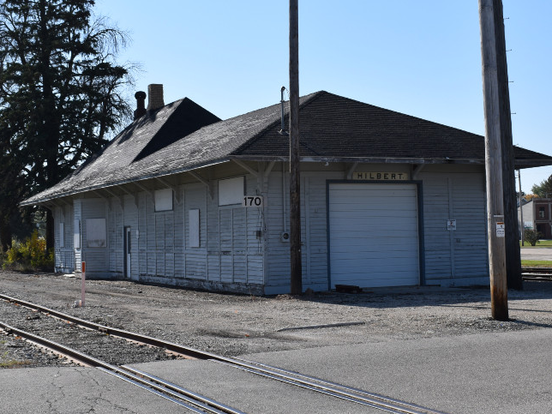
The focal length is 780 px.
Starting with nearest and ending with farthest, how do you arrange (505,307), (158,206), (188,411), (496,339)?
(188,411)
(496,339)
(505,307)
(158,206)

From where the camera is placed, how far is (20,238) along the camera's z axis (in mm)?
78990

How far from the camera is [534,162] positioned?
78.0ft

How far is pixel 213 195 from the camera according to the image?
80.1 feet

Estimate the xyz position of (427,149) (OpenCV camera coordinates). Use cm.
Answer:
(452, -171, 2330)

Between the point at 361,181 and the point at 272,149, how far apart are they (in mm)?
3228

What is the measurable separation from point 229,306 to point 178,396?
10.7 meters

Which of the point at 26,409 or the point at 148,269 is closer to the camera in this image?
the point at 26,409

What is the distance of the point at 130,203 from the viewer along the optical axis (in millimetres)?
32560

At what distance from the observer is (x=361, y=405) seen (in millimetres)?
7429

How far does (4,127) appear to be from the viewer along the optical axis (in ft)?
153

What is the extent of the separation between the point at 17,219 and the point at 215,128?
36103 mm

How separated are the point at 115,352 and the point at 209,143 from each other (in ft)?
50.4

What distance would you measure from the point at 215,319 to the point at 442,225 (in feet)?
34.5

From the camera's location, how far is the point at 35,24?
159 ft

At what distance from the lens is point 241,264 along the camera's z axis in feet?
74.8

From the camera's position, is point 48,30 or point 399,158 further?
point 48,30

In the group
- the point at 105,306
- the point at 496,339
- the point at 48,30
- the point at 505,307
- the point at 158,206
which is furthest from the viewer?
the point at 48,30

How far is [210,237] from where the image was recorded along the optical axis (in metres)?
24.7

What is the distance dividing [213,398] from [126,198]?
25899 millimetres

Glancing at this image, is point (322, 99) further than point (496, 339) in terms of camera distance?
Yes

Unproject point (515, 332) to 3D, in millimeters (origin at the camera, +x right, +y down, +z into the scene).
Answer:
(3808, 1989, 12398)

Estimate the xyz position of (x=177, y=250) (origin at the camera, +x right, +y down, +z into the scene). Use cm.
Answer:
(-340, 152, 2738)
